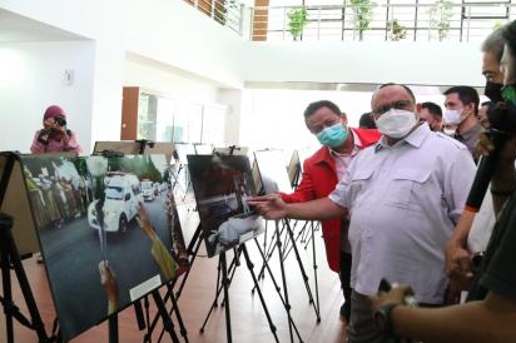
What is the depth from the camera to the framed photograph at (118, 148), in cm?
349.1
